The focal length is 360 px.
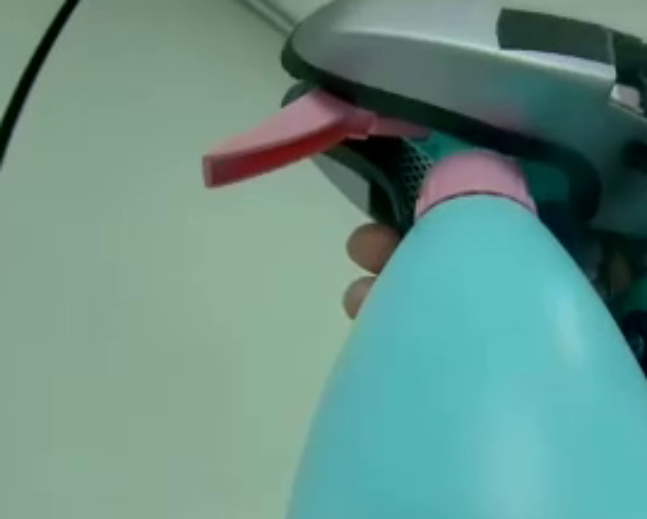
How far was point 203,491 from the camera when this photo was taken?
0.98 meters

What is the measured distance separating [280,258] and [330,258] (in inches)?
9.29

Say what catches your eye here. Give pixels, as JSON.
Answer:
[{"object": "pink nozzle", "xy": [277, 145]}]

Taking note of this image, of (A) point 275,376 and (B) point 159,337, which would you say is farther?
(A) point 275,376

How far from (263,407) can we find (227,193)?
68.2 cm

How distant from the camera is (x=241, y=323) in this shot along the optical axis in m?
1.21

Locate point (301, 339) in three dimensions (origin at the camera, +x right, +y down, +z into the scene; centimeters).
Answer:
(-8.5, 28.1, 134.6)

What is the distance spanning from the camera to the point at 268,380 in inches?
47.95

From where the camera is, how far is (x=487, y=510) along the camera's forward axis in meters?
0.04

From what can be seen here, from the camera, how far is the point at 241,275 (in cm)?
124.6

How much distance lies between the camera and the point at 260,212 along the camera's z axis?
1.34 meters

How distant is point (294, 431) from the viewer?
48.46 inches

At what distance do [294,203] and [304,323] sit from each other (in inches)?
17.21

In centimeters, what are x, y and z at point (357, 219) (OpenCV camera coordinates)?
(14.0, -17.3, 166.1)

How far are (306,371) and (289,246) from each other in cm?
44.7

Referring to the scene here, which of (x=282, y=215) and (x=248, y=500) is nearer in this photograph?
(x=248, y=500)

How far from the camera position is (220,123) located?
1.29 m
